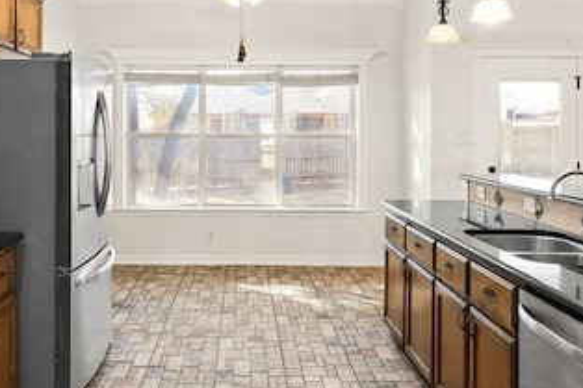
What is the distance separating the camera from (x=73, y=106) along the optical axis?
3007 millimetres

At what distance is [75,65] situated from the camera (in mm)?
3022

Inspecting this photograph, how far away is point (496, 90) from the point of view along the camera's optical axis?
584 centimetres

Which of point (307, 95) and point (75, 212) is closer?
point (75, 212)

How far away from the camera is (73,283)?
3082 millimetres

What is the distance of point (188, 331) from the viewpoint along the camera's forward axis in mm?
4602

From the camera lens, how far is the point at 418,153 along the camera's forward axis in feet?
20.2

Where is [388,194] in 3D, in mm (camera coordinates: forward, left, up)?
(6991, -1044, 13)

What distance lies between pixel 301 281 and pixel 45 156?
368 cm

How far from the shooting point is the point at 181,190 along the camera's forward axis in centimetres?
697

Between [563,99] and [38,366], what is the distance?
16.3 feet

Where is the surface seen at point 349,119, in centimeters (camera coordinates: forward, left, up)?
(704, -63, 84)

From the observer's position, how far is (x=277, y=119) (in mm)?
6982

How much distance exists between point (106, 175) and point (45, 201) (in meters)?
0.61

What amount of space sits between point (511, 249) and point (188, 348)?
220 centimetres

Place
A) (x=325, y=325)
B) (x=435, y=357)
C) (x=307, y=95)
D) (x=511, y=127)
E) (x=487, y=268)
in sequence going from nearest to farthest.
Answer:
1. (x=487, y=268)
2. (x=435, y=357)
3. (x=325, y=325)
4. (x=511, y=127)
5. (x=307, y=95)

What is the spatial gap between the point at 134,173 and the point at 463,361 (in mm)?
4801

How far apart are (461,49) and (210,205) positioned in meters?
3.08

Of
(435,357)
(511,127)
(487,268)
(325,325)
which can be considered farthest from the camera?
(511,127)

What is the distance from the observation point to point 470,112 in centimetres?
579

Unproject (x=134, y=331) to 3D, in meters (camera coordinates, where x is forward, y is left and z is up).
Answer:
(4.55, 1.15, -0.99)

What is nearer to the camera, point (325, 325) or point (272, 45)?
point (325, 325)

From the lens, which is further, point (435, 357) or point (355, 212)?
point (355, 212)
